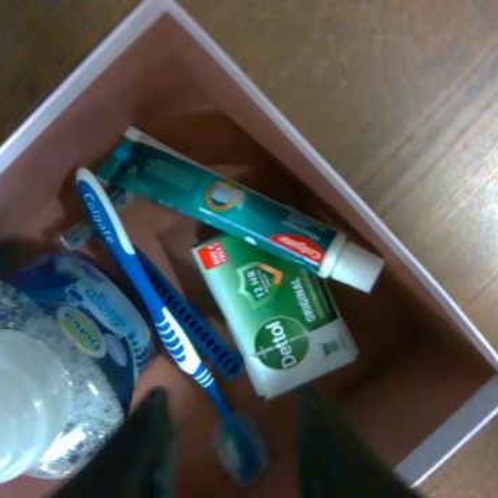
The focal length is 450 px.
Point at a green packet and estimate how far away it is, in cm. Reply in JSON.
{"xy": [296, 345], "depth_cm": 22.4}
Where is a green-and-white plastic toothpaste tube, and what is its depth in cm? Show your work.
Pixel: (145, 168)
Edges: (114, 152), (374, 282)
Size in pixels = sqrt((374 - 114)^2 + (282 - 152)^2) = 291 px
Actual size ≈ 14.3 cm
Depth = focal length * actual size / size in pixels = 450 * 14.3 / 291 = 22.1 cm
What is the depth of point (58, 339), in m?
0.150
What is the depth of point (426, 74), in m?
0.240
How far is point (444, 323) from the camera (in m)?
0.188
